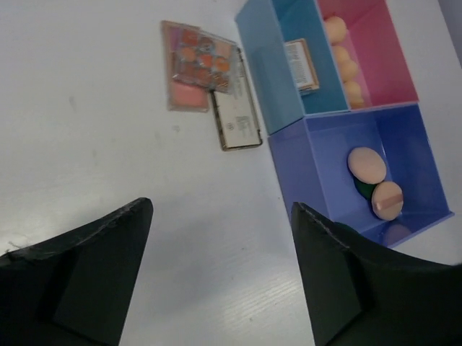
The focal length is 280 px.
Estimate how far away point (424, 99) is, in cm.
54.9
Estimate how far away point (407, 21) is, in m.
0.573
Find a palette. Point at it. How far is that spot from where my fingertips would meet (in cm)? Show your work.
Where the fingertips would meet: at (219, 207), depth ≈ 14.9 cm
Palette: at (204, 64), depth ≈ 32.0 cm
Ahead = object depth - fingertip depth = 32.0 - 14.9 = 17.1 cm
Right of the fingertips ≈ -2.4 cm
Down from the fingertips ≈ -14.2 cm
Total distance = sqrt(ahead^2 + right^2 + down^2) = sqrt(17.1^2 + (-2.4)^2 + (-14.2)^2) = 22.4 cm
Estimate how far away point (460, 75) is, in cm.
63.3
